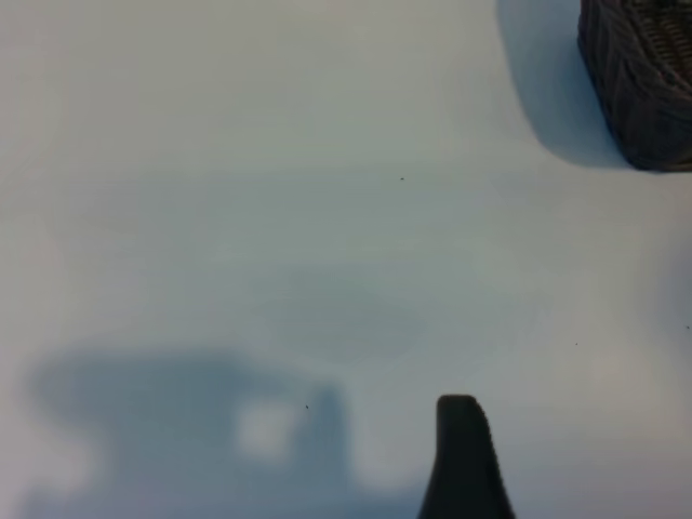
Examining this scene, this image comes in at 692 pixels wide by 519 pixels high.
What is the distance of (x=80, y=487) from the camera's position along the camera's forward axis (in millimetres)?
257

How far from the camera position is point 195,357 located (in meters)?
0.293

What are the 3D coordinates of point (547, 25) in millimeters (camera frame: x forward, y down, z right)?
(470, -183, 162)

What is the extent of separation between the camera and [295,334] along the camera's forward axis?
0.302m

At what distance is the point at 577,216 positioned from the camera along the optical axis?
1.171ft

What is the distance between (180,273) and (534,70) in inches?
12.18

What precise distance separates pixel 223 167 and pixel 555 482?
0.265 meters

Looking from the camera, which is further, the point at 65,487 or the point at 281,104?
the point at 281,104

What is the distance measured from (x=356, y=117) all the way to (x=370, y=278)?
0.138 metres

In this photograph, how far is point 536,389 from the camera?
29.0cm

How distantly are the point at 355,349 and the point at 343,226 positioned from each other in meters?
0.082

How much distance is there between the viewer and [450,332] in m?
0.306

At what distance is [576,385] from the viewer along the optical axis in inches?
11.52

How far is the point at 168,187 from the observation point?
0.358 m

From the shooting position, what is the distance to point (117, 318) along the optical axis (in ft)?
0.997

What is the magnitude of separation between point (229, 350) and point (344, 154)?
0.517 feet

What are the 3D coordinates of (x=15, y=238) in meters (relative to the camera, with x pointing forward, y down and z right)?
(0.330, -0.004, -0.197)

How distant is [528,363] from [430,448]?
0.070 meters

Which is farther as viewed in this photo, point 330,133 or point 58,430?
point 330,133

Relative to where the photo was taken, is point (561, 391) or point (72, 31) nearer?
point (561, 391)

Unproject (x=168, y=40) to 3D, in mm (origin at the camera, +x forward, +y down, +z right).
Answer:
(444, -162, -146)
